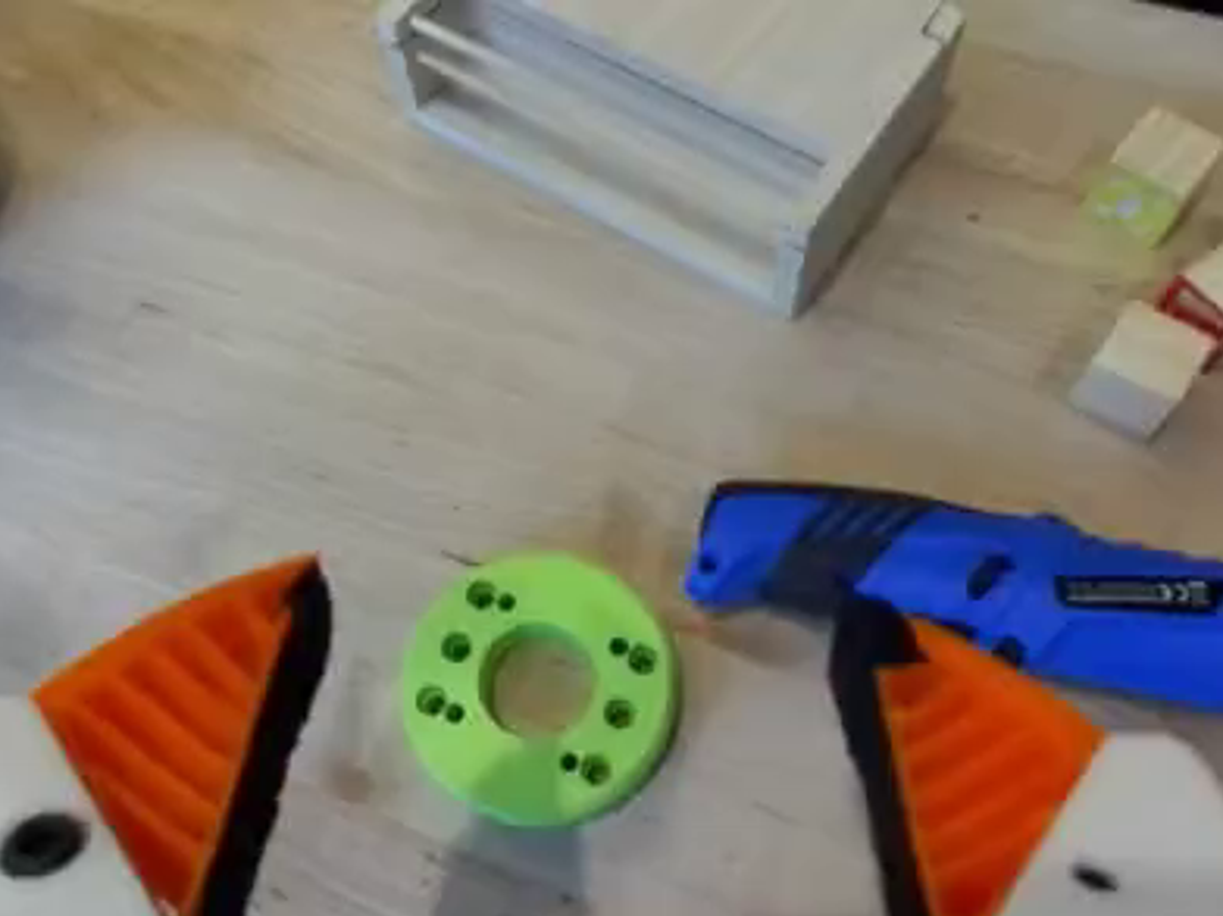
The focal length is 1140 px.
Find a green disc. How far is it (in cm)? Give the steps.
Pixel: (536, 780)
Opposite edges: (444, 593), (641, 790)
Size in the image = √((641 - 444)² + (790 - 593)²) = 279 px
True size ≈ 9.0 cm
Depth = focal length · true size / size in the image = 1140 · 9.0 / 279 = 36.8 cm
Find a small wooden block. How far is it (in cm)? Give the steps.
Pixel: (1149, 361)
Opposite edges: (1109, 424), (1174, 321)
Size in the image = √((1174 - 1109)² + (424 - 321)²) = 122 px
True size ≈ 3.8 cm
Depth = focal length · true size / size in the image = 1140 · 3.8 / 122 = 35.5 cm
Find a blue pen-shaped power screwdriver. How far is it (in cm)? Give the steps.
Pixel: (1183, 629)
Opposite edges: (1063, 681), (1092, 540)
Size in the image = √((1092 - 1063)² + (681 - 540)²) = 144 px
True size ≈ 4.3 cm
Depth = focal length · true size / size in the image = 1140 · 4.3 / 144 = 34.0 cm
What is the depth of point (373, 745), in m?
0.381
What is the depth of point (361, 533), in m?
0.409
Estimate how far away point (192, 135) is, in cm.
48.0
